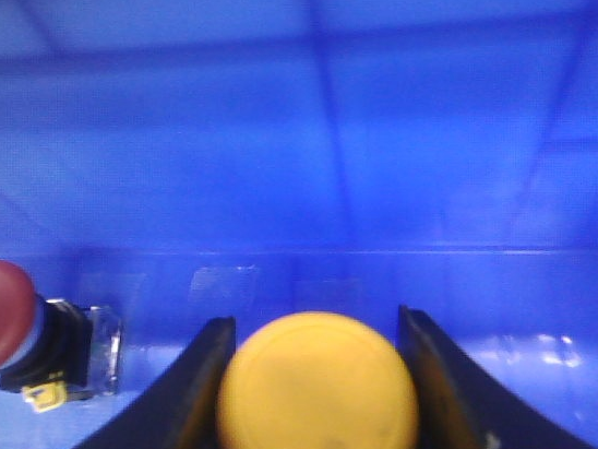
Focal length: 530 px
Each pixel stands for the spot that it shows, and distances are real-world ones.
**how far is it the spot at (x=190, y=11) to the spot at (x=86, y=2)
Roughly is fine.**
1 inch

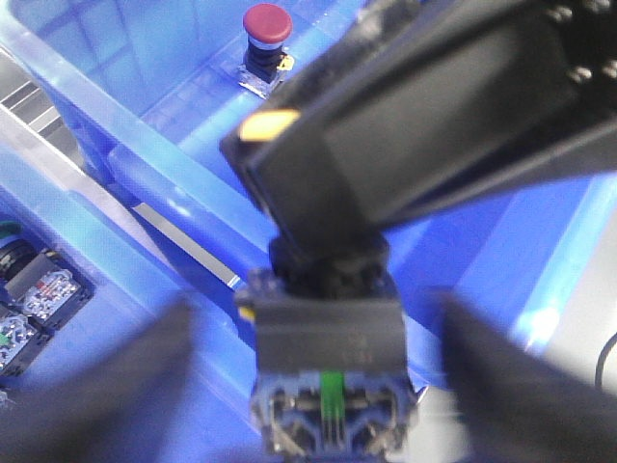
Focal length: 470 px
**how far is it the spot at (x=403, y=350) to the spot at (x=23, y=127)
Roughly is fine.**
15 inches

